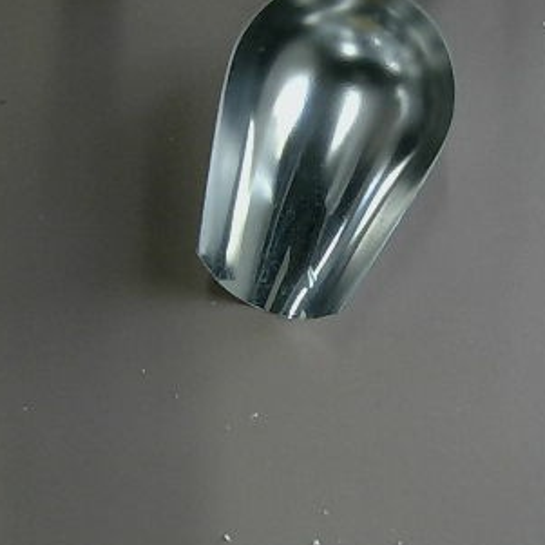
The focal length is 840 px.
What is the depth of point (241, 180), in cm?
35.8
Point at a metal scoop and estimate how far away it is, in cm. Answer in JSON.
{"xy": [326, 147], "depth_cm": 36.5}
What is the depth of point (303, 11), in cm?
35.3
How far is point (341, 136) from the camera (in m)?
0.366
